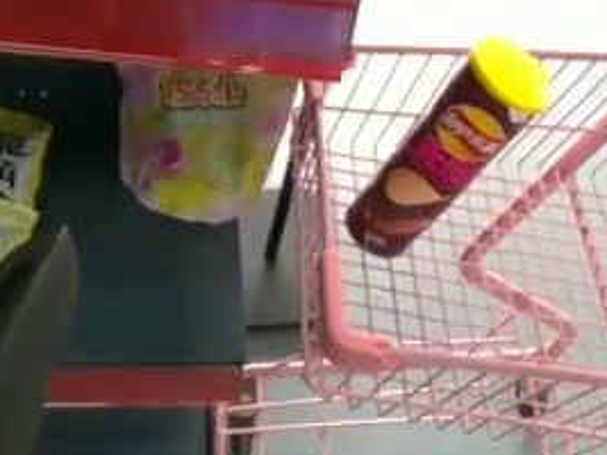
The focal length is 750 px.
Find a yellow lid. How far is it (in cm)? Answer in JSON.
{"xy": [510, 76], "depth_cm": 52.0}
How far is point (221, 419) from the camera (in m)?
1.054
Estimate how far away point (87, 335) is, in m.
0.674
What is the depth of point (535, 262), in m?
1.488
